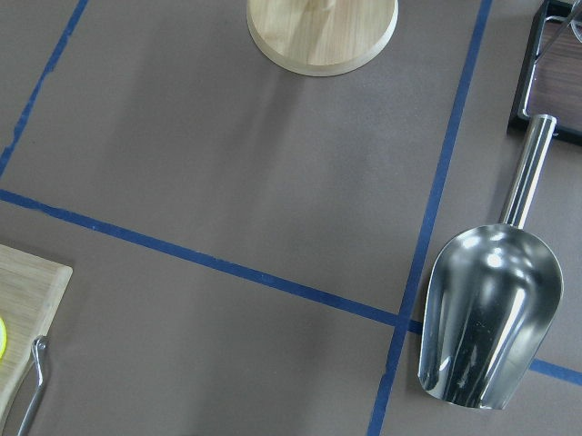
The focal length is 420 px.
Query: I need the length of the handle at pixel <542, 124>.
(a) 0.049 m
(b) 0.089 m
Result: (b) 0.089 m
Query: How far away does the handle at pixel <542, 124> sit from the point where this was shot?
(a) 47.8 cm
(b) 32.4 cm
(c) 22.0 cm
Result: (b) 32.4 cm
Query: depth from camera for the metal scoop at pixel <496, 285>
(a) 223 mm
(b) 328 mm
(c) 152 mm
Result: (b) 328 mm
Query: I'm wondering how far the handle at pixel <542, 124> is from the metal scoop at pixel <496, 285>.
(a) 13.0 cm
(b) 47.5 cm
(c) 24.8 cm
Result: (a) 13.0 cm
